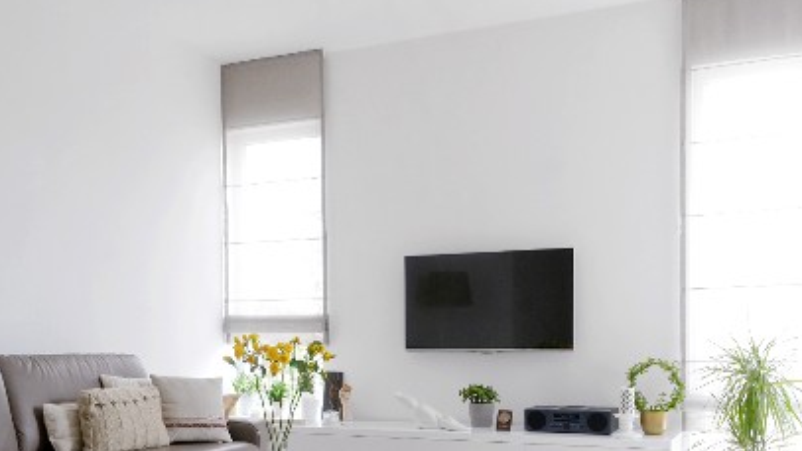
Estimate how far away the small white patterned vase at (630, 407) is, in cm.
495.3
